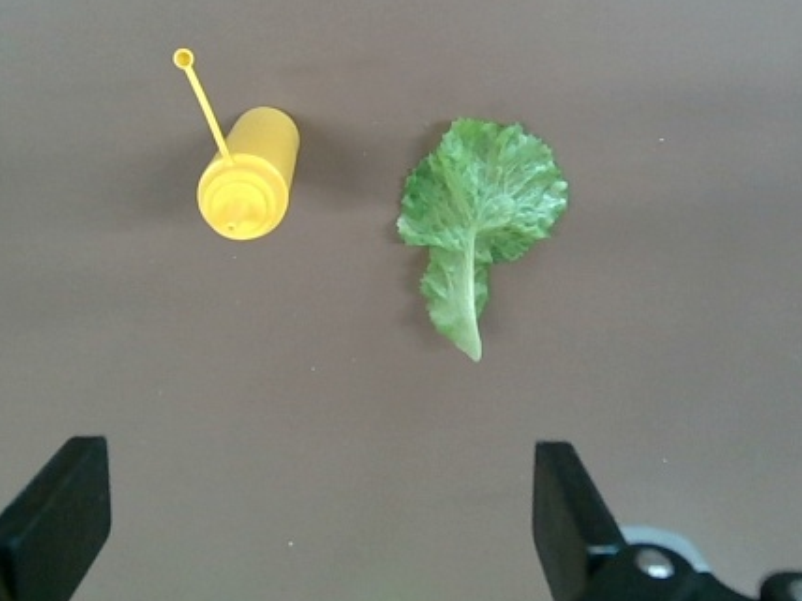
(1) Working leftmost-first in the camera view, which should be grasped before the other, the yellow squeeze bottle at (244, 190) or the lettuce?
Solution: the yellow squeeze bottle
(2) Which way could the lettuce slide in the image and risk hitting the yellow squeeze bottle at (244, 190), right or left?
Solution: left
